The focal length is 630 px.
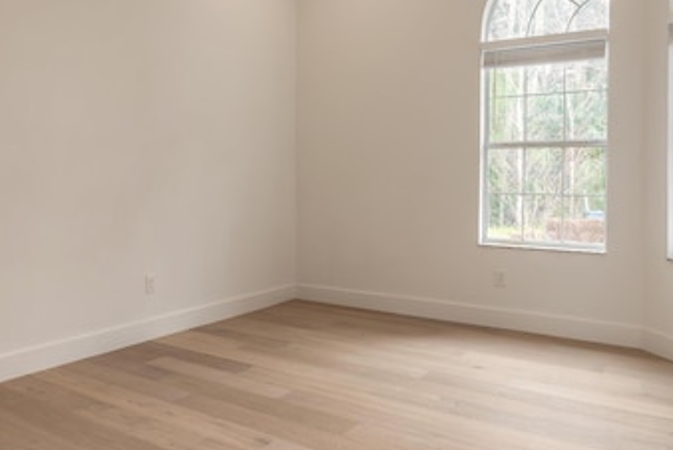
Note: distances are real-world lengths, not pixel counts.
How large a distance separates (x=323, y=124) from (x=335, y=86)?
34 cm

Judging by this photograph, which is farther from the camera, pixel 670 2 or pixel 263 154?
pixel 263 154

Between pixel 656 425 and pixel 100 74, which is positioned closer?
pixel 656 425

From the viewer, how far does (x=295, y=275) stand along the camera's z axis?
5672mm

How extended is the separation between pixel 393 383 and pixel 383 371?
0.67ft

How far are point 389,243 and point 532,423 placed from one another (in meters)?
2.34

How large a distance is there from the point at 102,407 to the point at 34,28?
80.7 inches

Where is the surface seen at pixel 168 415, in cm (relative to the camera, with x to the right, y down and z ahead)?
(-78, 87, 289)

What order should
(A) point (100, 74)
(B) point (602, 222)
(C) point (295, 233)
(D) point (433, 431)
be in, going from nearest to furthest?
1. (D) point (433, 431)
2. (A) point (100, 74)
3. (B) point (602, 222)
4. (C) point (295, 233)

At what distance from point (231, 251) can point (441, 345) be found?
1715 mm

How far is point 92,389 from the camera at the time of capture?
3190 mm

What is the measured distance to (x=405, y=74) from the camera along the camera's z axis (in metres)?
4.98

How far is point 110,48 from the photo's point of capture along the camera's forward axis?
3.71m

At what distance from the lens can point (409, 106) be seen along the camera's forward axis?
4987 mm

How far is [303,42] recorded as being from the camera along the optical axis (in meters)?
5.45

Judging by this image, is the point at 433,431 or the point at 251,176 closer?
the point at 433,431

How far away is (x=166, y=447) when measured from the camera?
257 cm

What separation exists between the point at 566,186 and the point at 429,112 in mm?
1116

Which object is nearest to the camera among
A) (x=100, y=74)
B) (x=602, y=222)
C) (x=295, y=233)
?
(x=100, y=74)

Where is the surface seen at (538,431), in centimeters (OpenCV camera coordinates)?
(86, 88, 292)

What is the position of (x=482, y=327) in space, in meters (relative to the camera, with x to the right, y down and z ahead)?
(1.04, 0.73, 4.78)

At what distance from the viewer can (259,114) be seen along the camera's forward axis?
5094 millimetres

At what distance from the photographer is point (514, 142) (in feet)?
15.5
